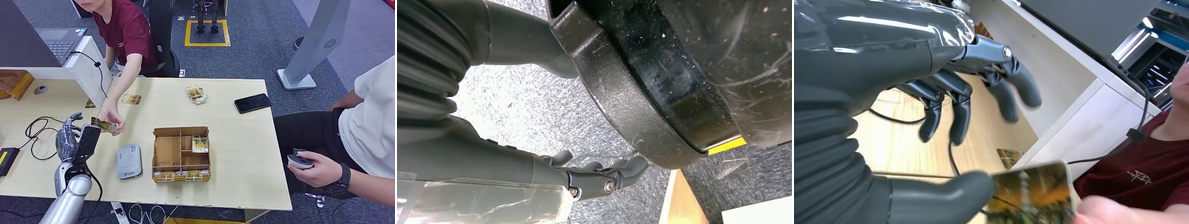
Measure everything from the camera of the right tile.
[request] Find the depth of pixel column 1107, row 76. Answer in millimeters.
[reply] 282
